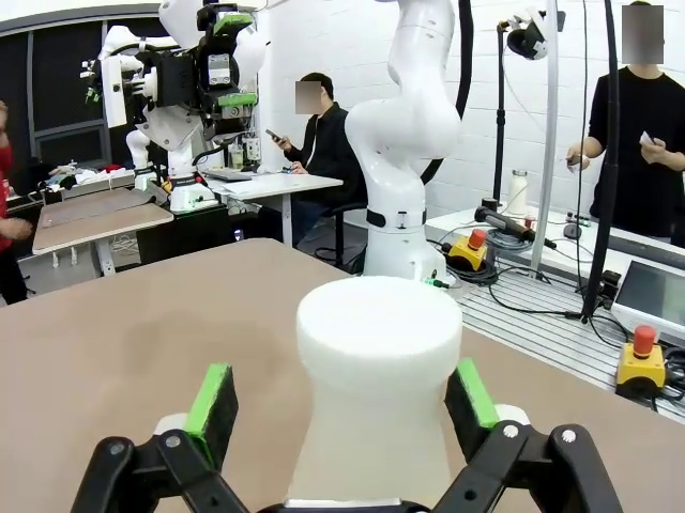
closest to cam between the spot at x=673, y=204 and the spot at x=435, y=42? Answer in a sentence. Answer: The spot at x=435, y=42 is the nearer one.
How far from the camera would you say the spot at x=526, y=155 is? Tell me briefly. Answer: Looks like 2.27m.
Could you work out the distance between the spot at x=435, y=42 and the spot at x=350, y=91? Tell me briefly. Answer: About 2.92m, straight-line.
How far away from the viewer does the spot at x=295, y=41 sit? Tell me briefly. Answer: About 3.62m from the camera.
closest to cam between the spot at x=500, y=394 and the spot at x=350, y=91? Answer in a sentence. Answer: I'd say the spot at x=500, y=394.
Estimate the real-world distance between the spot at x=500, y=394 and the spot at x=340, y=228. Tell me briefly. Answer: Approximately 2.42m.
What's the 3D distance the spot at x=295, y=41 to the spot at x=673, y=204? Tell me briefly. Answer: ~3.77m
